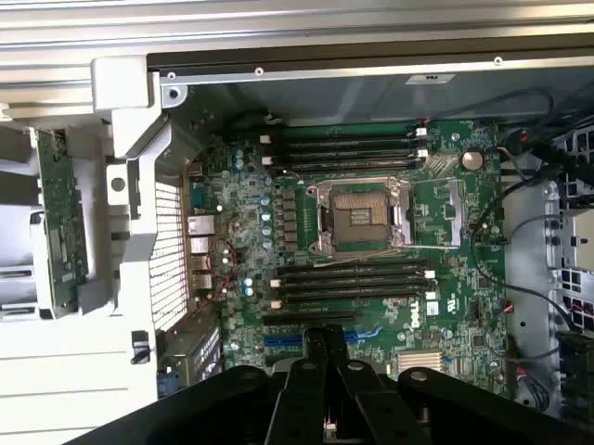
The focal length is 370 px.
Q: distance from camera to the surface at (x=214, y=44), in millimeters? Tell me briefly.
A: The distance between the lens and the surface at (x=214, y=44) is 370 millimeters.
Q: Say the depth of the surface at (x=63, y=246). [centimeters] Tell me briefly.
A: The depth of the surface at (x=63, y=246) is 31.7 centimeters.
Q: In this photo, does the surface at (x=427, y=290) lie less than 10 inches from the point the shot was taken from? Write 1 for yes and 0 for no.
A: 0
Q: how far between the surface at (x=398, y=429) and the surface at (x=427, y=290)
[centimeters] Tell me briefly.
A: The straight-line distance between the surface at (x=398, y=429) and the surface at (x=427, y=290) is 30.2 centimeters.
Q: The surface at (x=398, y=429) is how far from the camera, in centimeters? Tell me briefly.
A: From the viewpoint of this photo, the surface at (x=398, y=429) is 7.3 centimeters away.
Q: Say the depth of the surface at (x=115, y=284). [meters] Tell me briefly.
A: From the viewpoint of this photo, the surface at (x=115, y=284) is 0.377 meters away.
